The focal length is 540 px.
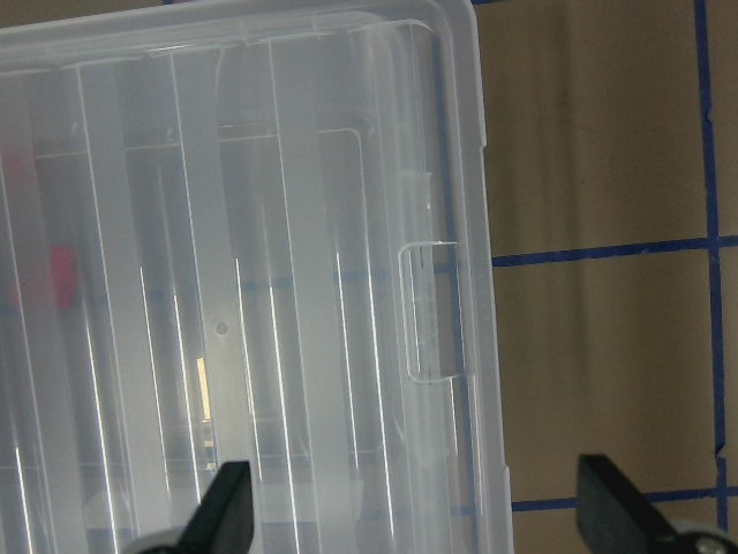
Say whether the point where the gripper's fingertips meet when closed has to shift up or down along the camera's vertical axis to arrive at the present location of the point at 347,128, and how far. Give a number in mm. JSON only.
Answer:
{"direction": "up", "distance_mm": 176}

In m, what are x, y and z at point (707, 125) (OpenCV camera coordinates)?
(0.305, -0.138, 0.485)

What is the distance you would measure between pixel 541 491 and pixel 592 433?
0.076 m

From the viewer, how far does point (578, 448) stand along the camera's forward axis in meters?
0.521

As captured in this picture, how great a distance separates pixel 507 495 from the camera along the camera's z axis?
1.090 ft

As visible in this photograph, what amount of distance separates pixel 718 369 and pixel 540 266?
19.6cm

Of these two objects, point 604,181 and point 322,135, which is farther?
point 604,181

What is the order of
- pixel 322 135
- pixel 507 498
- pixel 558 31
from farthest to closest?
pixel 558 31
pixel 322 135
pixel 507 498

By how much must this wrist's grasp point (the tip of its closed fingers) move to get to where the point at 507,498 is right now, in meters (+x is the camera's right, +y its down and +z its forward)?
(0.073, 0.079, 0.172)

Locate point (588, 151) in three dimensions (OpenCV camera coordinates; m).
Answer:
(0.200, -0.115, 0.493)

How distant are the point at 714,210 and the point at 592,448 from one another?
0.251 meters

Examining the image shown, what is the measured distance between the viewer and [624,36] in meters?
0.481

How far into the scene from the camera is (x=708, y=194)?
49.0 centimetres

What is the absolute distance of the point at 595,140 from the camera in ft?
1.613

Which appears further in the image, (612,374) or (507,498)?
(612,374)

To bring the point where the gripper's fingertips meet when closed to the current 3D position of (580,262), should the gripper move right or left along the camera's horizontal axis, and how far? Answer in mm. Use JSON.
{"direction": "right", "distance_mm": 185}

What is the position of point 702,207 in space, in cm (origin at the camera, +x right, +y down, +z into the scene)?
(30.5, -6.4, 49.2)

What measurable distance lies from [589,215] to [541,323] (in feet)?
0.363

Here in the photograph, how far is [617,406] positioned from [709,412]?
0.087 metres

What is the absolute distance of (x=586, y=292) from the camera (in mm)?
506

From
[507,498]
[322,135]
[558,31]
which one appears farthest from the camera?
[558,31]

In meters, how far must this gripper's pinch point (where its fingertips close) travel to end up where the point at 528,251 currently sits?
0.380

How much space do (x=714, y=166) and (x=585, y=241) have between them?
133 millimetres

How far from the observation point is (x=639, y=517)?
0.113 metres

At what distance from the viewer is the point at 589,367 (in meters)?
0.513

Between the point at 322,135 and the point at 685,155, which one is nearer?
the point at 322,135

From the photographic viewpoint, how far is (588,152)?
493mm
